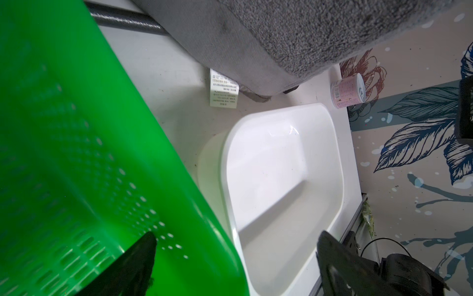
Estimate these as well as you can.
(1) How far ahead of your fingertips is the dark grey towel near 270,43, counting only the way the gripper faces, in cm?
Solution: 10.7 cm more.
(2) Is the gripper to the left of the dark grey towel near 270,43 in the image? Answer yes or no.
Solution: yes
